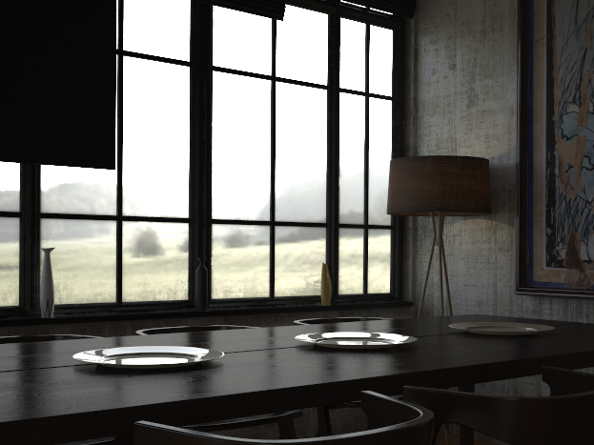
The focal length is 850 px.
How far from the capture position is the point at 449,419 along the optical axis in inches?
96.6

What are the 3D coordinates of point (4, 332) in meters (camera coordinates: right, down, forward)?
(-1.64, 0.62, 4.77)

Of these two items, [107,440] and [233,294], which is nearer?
[107,440]

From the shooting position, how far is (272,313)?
19.4ft

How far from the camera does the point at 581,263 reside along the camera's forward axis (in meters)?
5.54

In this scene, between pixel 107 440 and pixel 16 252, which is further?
pixel 16 252

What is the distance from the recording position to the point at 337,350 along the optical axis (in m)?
3.38

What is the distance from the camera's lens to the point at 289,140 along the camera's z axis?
617 cm

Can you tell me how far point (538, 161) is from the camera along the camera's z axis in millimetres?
5836

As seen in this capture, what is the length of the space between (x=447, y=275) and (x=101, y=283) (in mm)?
2459

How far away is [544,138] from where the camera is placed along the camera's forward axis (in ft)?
19.0

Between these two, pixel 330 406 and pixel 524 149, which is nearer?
pixel 330 406

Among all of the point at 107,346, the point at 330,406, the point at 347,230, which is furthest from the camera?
the point at 347,230

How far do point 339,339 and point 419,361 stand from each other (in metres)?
0.77

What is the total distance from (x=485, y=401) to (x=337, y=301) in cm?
400

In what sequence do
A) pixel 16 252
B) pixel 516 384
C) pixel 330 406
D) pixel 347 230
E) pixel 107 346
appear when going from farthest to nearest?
pixel 347 230 → pixel 516 384 → pixel 16 252 → pixel 330 406 → pixel 107 346

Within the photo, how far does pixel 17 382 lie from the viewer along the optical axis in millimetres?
2517

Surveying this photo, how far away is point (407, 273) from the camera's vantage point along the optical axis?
6.82m

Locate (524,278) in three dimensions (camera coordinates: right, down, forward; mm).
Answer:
(1619, 400, 5951)

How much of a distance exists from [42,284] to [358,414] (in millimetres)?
2692

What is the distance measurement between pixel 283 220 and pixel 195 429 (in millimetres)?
2552

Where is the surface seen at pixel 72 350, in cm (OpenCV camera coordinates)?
(-88, 50, 334)

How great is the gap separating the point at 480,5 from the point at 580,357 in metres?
3.72
